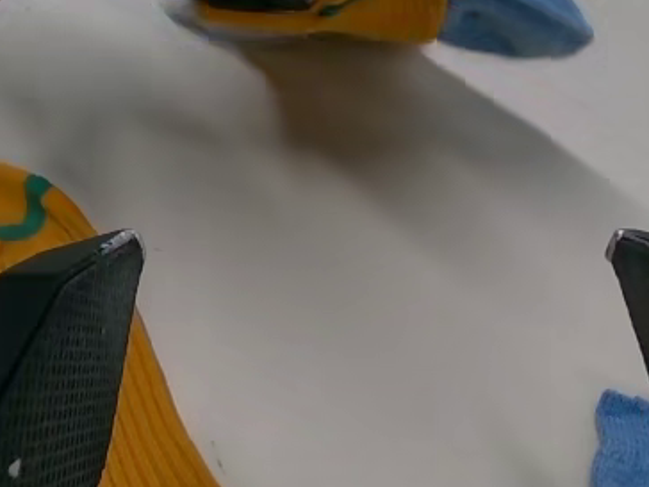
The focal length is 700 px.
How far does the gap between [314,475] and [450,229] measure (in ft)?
0.33

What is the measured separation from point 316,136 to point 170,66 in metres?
0.07

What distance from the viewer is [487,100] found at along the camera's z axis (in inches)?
11.93

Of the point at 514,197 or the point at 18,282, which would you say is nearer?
the point at 18,282

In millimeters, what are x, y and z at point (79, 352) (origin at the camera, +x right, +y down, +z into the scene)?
(-27, 12, 79)

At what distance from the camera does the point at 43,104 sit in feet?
0.88

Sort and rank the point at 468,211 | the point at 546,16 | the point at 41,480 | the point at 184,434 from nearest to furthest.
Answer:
the point at 41,480 < the point at 184,434 < the point at 546,16 < the point at 468,211

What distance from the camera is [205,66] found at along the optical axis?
0.30 metres

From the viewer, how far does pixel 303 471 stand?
7.26 inches

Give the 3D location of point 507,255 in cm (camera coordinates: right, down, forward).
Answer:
(6.3, 0.4, 24.3)

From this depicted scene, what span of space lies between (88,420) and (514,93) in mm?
269

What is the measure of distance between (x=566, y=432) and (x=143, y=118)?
0.18m

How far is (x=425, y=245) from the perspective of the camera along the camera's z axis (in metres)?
0.24

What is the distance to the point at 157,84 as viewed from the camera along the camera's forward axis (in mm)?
284

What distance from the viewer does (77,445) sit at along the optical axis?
79 mm

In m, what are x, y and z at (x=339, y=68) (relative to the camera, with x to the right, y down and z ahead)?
(0.007, -0.077, 0.305)

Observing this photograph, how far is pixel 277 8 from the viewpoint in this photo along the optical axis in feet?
0.65

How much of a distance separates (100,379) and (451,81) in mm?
254

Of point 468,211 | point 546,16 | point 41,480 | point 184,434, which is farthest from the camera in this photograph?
point 468,211

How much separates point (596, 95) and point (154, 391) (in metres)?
0.24

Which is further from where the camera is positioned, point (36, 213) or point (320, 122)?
point (320, 122)

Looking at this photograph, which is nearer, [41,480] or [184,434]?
[41,480]

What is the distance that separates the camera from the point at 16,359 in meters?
0.07
